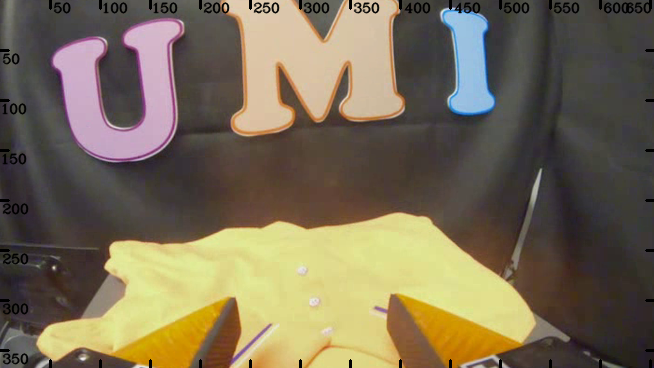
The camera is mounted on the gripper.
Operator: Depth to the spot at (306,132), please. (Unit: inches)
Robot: 21.6 inches
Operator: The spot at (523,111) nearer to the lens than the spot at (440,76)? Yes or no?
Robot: no
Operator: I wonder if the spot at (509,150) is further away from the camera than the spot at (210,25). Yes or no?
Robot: yes
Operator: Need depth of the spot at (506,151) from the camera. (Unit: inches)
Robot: 28.0 inches
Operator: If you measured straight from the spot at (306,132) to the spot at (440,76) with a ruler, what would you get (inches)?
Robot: 12.8 inches
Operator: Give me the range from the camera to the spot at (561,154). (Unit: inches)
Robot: 30.9 inches
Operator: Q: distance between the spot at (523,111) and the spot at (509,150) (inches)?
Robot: 5.3 inches
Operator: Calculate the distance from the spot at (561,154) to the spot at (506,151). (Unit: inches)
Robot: 12.0 inches
